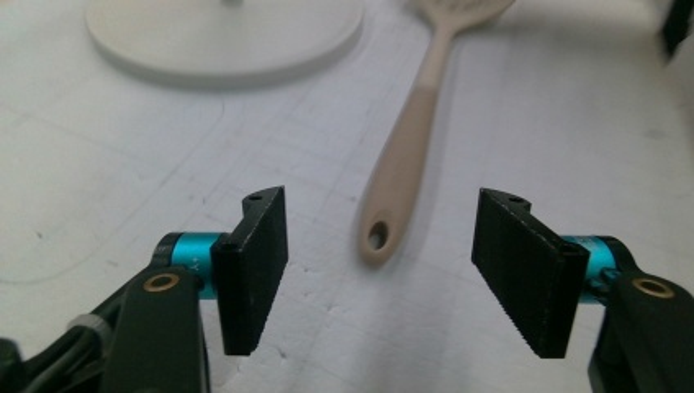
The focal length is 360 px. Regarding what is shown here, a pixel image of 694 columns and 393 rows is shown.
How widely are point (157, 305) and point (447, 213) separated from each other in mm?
149

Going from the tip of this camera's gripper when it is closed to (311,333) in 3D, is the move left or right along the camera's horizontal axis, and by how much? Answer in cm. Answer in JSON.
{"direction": "left", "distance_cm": 2.4}

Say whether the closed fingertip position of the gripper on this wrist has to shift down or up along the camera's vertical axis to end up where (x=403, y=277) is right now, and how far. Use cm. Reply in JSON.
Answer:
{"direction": "down", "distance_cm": 3.0}

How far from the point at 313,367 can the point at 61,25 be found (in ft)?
1.038

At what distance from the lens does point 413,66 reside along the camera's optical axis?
270 mm

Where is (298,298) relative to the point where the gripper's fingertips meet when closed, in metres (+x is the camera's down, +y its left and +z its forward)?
(0.036, 0.030, 0.035)

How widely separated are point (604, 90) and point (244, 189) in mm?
272

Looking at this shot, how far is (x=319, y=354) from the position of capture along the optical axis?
0.134 metres

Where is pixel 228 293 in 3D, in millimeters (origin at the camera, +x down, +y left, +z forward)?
(20, 24, 73)

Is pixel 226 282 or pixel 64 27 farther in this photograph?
pixel 64 27

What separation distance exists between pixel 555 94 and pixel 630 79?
0.248ft

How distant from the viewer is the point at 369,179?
7.62 inches

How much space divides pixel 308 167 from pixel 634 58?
30.3 centimetres

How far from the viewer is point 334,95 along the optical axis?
23.9 centimetres

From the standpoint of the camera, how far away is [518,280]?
83 mm

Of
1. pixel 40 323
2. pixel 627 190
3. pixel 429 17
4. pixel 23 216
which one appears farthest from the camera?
pixel 429 17

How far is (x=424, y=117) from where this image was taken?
0.700 ft

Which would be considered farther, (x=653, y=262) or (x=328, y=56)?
(x=328, y=56)

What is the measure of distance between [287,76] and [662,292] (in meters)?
0.226

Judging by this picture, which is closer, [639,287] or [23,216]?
[639,287]

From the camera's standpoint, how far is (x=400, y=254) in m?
0.165

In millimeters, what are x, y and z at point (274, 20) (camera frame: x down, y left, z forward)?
(-133, 54, 268)

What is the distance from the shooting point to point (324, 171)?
0.195 metres

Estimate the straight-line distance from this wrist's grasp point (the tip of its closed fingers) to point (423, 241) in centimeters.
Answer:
6.6

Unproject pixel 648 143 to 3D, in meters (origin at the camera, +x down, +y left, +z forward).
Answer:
(-0.034, -0.198, 0.229)

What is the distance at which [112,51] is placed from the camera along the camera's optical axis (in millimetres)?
233

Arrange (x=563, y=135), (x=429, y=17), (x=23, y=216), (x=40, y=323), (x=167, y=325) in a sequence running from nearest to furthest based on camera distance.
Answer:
(x=167, y=325)
(x=40, y=323)
(x=23, y=216)
(x=563, y=135)
(x=429, y=17)
